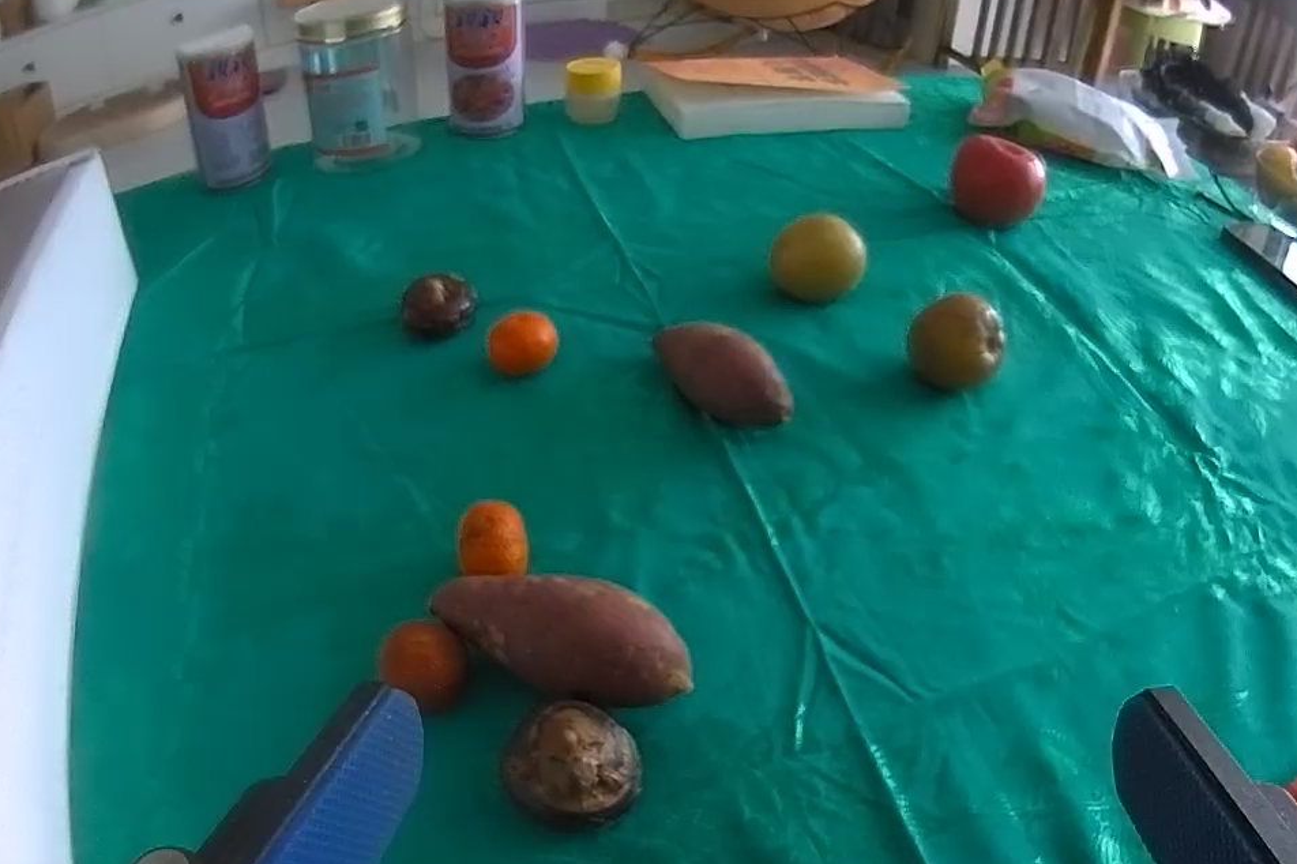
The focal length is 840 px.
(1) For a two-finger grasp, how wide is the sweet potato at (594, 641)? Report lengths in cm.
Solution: roughly 3.9 centimeters
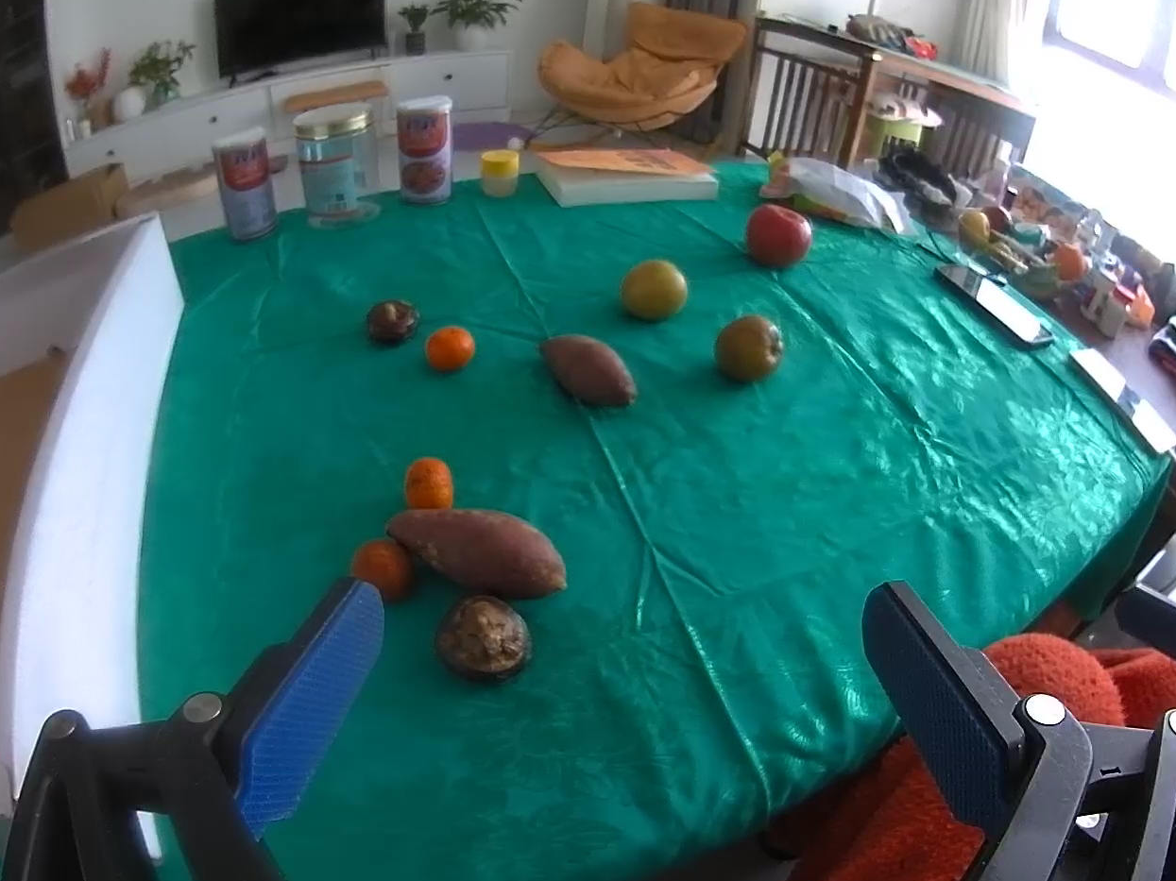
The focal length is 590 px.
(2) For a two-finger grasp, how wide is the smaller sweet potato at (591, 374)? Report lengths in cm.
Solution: roughly 4.1 centimeters
